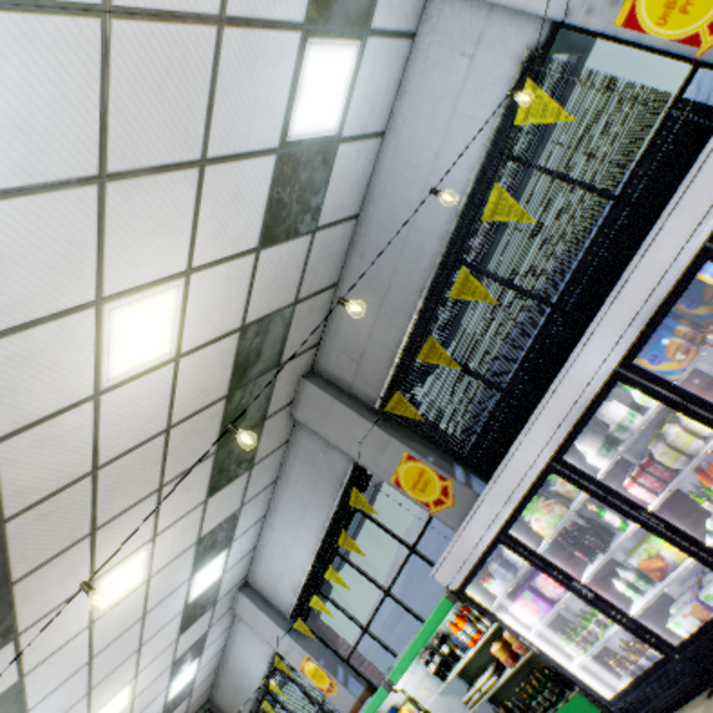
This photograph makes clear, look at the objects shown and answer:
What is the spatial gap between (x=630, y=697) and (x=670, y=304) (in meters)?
3.75

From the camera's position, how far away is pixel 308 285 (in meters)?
6.51

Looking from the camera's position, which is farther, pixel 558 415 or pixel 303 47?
pixel 558 415

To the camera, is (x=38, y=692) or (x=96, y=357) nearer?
(x=96, y=357)

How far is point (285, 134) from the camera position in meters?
4.80

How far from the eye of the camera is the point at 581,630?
5.83 m

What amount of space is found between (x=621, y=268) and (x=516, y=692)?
18.1ft

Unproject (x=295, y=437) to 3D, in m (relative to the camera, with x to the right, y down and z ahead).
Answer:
(-0.94, 1.21, 8.50)

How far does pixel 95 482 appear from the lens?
16.2ft

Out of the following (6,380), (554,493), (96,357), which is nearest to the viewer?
(6,380)

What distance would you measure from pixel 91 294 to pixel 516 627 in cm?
533

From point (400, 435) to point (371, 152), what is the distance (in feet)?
10.8

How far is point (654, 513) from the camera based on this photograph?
4943 mm

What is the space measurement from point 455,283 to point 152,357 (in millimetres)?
3109

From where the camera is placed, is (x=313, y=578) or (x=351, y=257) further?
(x=313, y=578)

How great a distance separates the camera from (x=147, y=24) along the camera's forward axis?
3.22 metres

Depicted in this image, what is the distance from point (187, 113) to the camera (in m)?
3.79

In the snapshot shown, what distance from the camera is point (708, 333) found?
440cm

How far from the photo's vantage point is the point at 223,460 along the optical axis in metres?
7.00

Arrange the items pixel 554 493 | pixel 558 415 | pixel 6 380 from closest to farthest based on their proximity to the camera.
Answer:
pixel 6 380 < pixel 558 415 < pixel 554 493

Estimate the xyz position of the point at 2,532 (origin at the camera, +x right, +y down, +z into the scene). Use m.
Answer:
(-2.85, 1.42, 4.22)

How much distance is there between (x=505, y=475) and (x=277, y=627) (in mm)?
6559

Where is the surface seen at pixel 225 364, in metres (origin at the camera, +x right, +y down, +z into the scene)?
(-1.38, 0.09, 5.85)
